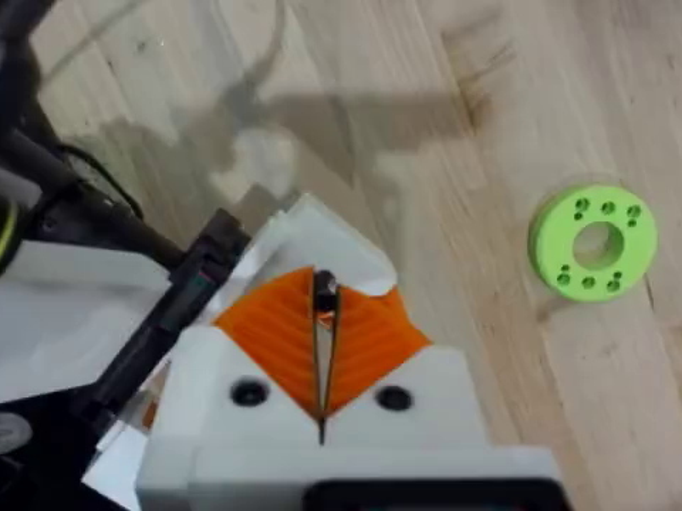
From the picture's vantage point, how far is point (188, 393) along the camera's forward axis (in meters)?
0.131

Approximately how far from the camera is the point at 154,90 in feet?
1.215

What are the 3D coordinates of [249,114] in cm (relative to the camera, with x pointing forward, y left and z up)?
(37.9, 6.8, 10.5)

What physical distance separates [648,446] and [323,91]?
40.7 cm

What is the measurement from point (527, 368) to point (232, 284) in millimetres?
318

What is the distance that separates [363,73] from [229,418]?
12.13 inches

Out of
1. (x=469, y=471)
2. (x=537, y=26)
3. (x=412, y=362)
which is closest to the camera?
(x=469, y=471)

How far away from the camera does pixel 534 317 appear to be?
43.1cm

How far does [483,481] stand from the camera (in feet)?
0.341

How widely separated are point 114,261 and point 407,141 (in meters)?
0.261

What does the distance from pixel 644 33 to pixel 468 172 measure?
0.506 feet

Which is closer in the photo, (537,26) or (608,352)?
(537,26)

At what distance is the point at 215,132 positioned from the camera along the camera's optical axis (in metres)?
0.380

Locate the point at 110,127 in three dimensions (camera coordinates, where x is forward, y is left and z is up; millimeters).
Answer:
(375, 172, 96)

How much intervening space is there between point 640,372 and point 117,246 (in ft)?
1.403

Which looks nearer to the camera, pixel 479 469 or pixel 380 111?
pixel 479 469

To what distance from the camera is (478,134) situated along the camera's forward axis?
1.286 feet

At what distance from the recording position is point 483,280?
0.421 metres

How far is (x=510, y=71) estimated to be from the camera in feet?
1.255

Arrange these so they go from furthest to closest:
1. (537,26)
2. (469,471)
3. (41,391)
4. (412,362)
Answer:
(537,26)
(41,391)
(412,362)
(469,471)

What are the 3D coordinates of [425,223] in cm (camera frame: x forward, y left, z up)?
(40.6, -6.5, 2.5)

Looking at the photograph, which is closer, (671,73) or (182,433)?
(182,433)

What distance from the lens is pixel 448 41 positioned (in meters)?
0.375
